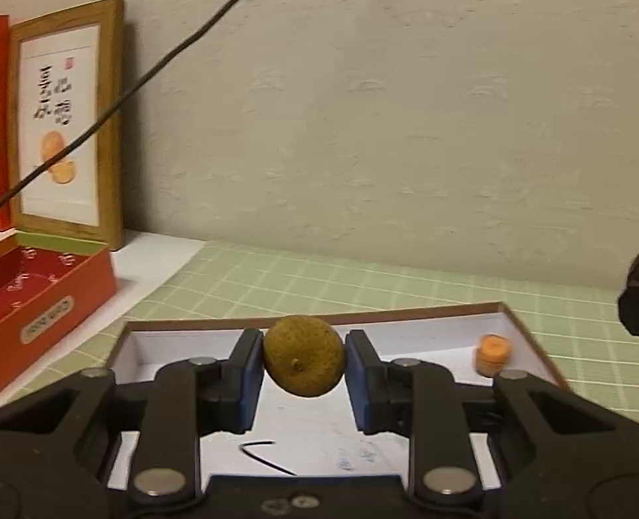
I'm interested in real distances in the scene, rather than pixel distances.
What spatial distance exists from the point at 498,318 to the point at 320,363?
0.31m

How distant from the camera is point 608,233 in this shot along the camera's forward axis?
1.657 feet

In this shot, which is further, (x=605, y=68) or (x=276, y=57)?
(x=276, y=57)

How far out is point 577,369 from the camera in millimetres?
389

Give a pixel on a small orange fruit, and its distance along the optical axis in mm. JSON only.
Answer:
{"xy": [491, 353], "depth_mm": 379}

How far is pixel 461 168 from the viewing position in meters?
0.54

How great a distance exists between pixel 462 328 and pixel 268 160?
13.02 inches

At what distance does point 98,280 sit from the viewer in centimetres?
49.6

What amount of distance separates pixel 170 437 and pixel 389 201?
53.0 cm

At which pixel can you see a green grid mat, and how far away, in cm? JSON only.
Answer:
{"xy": [614, 370], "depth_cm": 38.0}

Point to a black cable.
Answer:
[216,18]

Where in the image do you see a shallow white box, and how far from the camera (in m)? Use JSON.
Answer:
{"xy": [185, 343], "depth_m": 0.407}

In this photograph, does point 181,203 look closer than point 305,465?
No

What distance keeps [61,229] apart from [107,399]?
0.69 m

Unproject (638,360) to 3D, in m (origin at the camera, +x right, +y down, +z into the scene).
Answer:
(0.299, 0.100, 0.387)

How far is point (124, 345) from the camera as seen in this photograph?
0.38 meters

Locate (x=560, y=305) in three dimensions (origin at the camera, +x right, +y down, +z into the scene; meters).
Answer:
(0.260, 0.052, 0.485)

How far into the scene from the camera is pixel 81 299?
472 mm

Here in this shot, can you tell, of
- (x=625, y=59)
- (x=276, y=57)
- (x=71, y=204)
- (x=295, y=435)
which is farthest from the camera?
(x=71, y=204)

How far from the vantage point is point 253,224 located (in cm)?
65.9

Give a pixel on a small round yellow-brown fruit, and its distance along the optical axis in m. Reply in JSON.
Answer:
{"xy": [303, 360], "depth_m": 0.143}

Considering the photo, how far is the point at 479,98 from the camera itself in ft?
1.64
